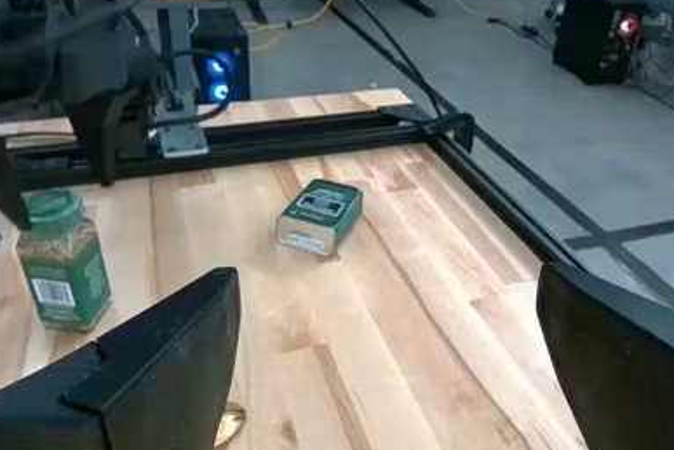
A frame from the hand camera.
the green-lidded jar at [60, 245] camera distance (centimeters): 39.6
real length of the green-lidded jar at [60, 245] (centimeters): 10.7
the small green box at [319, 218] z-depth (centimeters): 53.4
